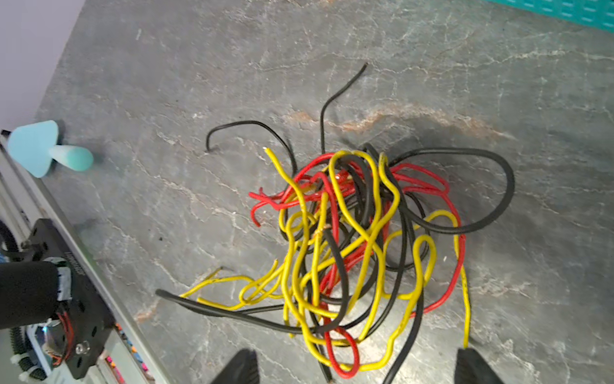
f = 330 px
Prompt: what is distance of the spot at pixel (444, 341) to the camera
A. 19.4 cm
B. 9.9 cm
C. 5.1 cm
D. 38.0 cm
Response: A

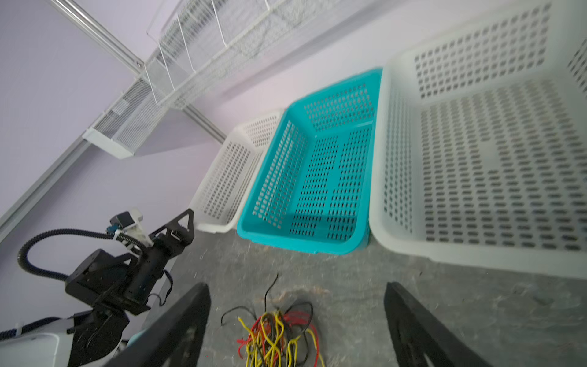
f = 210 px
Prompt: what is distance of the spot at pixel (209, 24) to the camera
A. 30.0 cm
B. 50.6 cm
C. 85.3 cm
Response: B

